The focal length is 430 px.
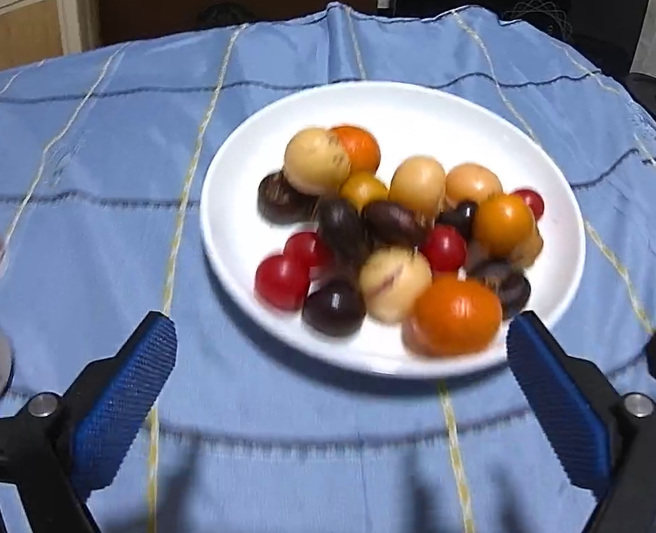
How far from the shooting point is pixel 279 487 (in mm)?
194

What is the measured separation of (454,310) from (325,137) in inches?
4.92

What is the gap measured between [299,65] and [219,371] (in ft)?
1.105

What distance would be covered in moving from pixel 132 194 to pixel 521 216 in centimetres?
27.7

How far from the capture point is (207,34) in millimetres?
458

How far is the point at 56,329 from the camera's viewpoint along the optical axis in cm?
23.4

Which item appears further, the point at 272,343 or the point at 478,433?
the point at 272,343

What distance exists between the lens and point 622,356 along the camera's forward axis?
0.227 meters

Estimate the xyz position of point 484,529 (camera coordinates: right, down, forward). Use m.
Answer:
(0.077, 0.139, 0.179)

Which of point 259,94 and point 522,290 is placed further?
point 259,94

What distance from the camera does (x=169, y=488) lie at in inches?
7.42

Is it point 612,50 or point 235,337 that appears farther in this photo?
point 612,50

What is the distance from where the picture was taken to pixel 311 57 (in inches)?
17.00

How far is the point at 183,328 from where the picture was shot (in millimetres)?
243

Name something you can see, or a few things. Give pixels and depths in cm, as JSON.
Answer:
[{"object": "round white plate", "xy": [486, 119], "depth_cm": 32.3}, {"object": "blue striped tablecloth", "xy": [278, 507], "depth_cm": 18.7}]

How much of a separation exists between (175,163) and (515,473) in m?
0.326

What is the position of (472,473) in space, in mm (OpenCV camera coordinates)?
(73, 112, 197)

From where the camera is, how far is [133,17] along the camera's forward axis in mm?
972
